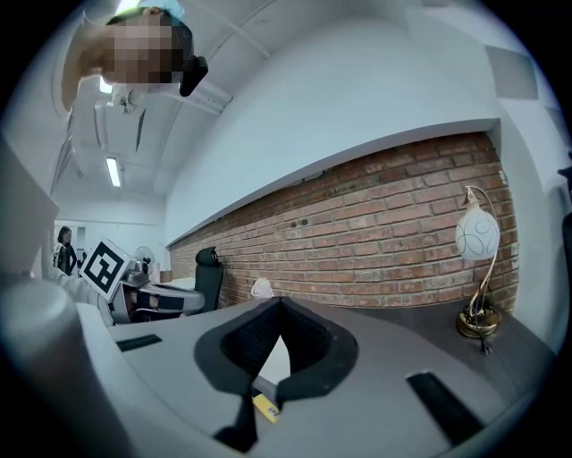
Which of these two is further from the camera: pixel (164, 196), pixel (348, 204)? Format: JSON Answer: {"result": "pixel (164, 196)"}
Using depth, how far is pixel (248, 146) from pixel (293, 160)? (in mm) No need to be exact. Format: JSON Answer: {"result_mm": 457}
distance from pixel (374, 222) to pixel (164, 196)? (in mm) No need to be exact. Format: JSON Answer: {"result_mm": 4911}
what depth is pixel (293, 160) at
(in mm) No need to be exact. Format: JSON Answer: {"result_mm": 613}
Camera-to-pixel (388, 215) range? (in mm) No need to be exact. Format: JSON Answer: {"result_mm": 482}
